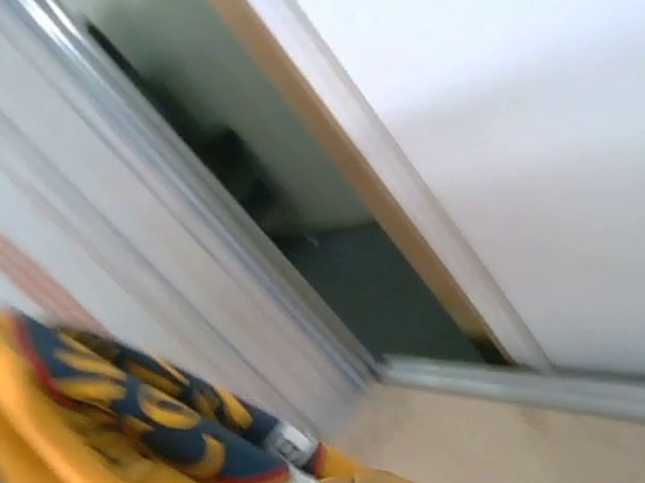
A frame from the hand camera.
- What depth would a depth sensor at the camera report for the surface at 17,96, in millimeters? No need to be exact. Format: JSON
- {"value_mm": 779}
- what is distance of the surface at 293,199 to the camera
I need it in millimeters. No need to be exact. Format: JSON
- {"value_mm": 4059}
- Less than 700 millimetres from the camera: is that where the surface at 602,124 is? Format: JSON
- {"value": true}
